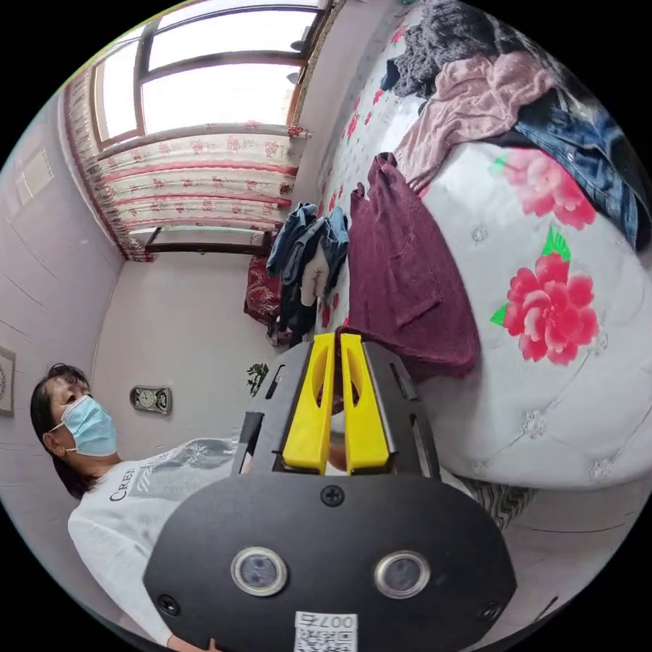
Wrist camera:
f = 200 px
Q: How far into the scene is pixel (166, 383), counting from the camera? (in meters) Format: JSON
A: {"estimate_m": 1.847}
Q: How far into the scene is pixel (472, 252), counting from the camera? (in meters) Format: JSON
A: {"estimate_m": 0.261}
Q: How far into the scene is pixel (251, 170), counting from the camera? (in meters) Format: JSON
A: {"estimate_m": 1.473}
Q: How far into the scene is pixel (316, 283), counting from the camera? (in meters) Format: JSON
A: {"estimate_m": 0.987}
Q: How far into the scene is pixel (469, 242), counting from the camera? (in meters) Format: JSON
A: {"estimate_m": 0.268}
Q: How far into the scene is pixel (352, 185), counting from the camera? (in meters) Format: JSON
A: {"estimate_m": 0.856}
